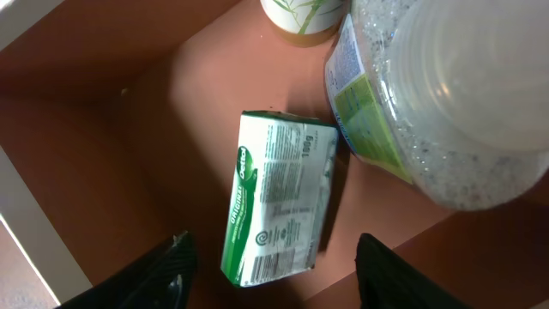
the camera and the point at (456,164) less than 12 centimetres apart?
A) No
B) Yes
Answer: B
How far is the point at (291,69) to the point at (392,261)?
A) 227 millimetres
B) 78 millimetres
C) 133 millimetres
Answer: C
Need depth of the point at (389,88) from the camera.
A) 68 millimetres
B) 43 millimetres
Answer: A
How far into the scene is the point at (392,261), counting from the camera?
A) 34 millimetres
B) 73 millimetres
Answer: B
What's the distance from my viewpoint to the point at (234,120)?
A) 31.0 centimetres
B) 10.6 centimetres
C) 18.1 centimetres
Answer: C
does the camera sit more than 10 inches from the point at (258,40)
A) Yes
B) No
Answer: B
